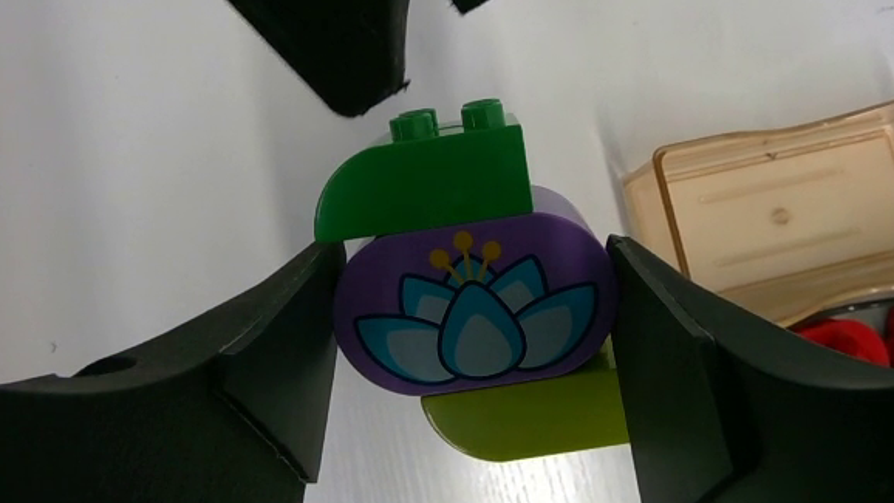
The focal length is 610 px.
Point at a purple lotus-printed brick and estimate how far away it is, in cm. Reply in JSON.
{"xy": [474, 305], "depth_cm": 12.9}
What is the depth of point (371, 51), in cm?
8.9
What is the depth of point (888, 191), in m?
0.313
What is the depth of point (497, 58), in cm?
31.5
